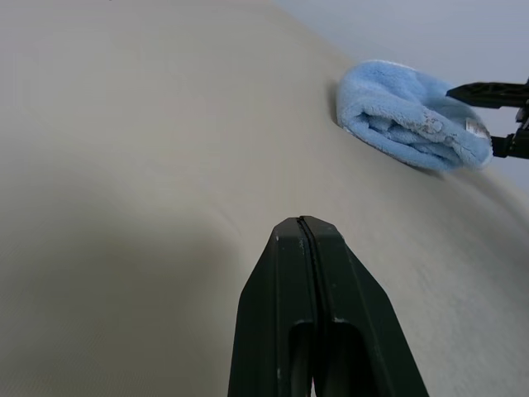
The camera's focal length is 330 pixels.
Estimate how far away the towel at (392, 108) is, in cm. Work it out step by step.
Real span ≈ 15.1 cm
Endpoints: (339, 87), (492, 149)
Span in the image = sqrt((492 - 339)^2 + (149 - 87)^2) = 165 px
Distance from the camera = focal length * real span / span in the image = 330 * 15.1 / 165 = 30.2 cm
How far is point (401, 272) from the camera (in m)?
0.20
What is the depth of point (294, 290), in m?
0.06
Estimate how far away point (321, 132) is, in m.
0.28
